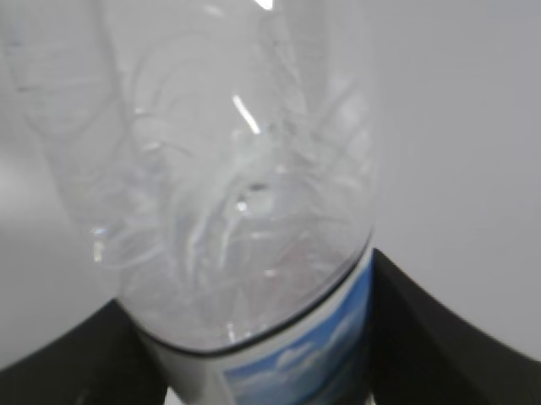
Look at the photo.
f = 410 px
Operator: I need to know which of pixel (144,342) and pixel (46,292) is farther from the camera.
[1] pixel (46,292)
[2] pixel (144,342)
Robot: [1] pixel (46,292)
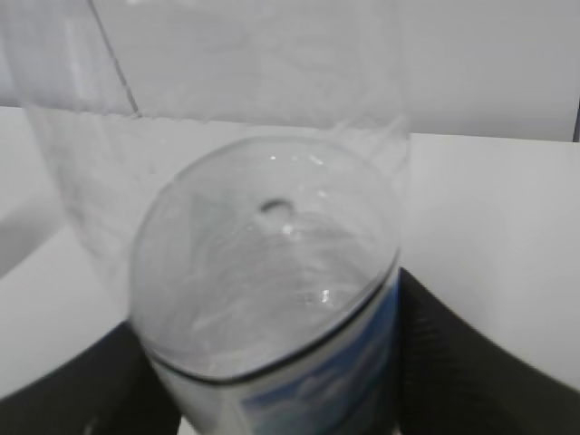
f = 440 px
Operator: I need to know which of pixel (521,204) and pixel (451,153) is farther from the camera.
[1] pixel (451,153)
[2] pixel (521,204)
Robot: [1] pixel (451,153)
